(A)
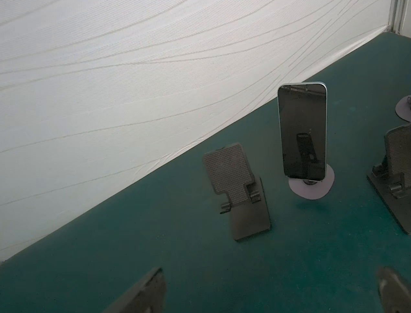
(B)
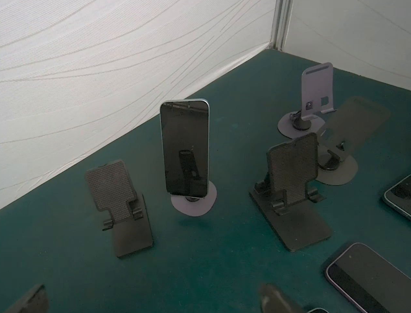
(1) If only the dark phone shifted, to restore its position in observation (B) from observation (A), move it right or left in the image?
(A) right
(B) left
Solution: (B)
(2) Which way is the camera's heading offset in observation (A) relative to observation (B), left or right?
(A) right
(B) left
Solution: (B)
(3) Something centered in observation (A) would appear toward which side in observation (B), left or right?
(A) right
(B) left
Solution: (B)
